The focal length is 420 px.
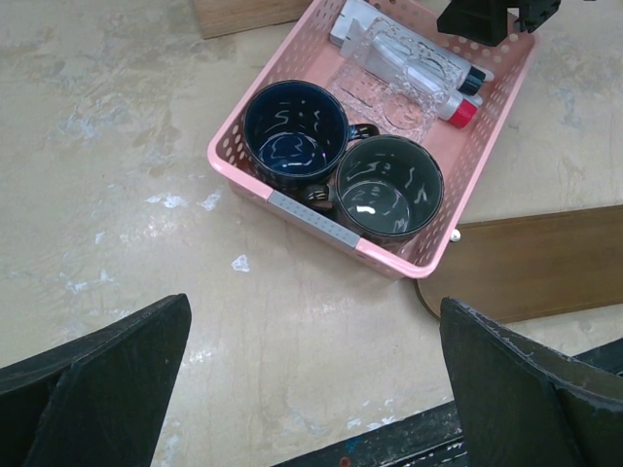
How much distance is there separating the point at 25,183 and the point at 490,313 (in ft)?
1.498

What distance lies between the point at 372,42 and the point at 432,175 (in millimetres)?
185

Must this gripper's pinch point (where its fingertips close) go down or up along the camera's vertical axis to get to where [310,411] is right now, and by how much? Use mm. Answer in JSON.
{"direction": "down", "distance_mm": 134}

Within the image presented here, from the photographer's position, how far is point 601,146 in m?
0.475

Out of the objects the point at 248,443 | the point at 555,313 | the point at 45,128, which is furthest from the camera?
the point at 45,128

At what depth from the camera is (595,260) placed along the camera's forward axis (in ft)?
1.335

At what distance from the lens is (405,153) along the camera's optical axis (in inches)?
14.06

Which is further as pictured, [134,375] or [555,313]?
[555,313]

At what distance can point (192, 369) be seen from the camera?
1.238 ft

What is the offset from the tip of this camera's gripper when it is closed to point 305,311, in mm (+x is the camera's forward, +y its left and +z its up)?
(250, 6, -49)

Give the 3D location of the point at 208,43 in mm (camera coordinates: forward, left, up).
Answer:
(469, 113, 210)

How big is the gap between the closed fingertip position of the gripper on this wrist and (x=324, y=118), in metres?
0.259

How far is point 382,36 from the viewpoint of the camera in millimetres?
438

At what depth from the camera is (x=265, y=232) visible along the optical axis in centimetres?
41.6

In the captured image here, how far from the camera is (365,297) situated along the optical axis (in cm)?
40.6

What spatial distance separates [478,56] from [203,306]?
1.308 ft

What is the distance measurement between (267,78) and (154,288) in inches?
8.52

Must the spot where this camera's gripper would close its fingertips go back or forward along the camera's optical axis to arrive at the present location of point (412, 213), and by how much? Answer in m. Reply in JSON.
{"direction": "forward", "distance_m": 0.218}

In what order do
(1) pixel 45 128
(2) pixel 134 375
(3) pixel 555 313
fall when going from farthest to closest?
1. (1) pixel 45 128
2. (3) pixel 555 313
3. (2) pixel 134 375

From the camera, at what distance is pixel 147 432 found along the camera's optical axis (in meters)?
0.117

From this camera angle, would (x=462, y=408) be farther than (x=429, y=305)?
No

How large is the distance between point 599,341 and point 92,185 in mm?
531

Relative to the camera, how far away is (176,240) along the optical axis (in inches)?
16.03

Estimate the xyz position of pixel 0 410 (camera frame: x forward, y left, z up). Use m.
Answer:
(0.067, 0.048, -0.027)

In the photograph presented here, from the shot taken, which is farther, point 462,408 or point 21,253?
point 21,253

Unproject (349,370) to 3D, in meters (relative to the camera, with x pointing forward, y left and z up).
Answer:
(0.387, -0.036, -0.127)

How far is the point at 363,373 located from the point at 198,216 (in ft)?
0.714
